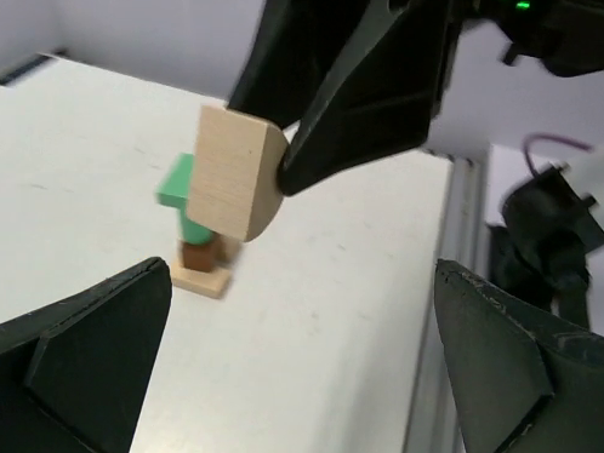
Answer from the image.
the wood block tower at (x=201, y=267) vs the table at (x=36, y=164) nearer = the wood block tower
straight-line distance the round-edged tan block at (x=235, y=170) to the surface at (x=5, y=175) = 53.6 cm
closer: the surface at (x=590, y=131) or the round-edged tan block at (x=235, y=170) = the round-edged tan block at (x=235, y=170)
